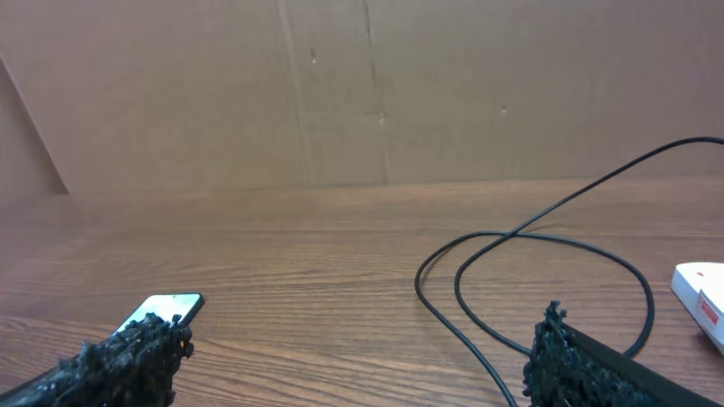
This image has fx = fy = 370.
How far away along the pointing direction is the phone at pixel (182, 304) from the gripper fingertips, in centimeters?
25.6 cm.
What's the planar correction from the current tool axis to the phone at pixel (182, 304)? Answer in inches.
Left 8.0 in, down 8.2 in.
